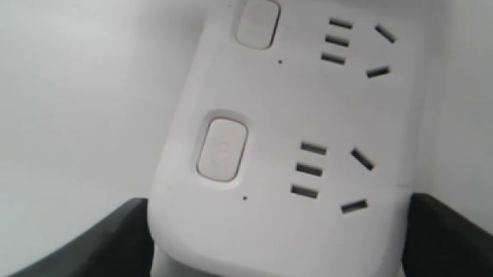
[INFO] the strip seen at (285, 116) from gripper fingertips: 3.6 cm
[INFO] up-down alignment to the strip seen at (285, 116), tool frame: up: 3.5 cm
